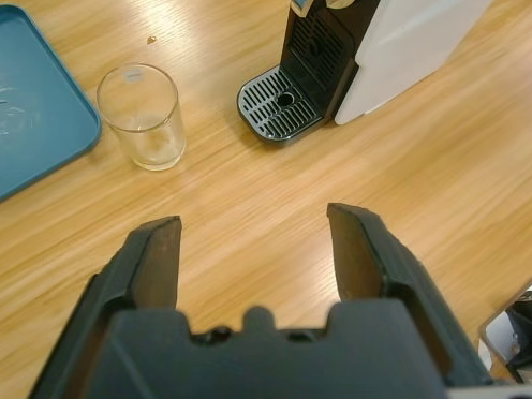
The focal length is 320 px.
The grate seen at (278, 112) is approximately 6.9 centimeters in width.
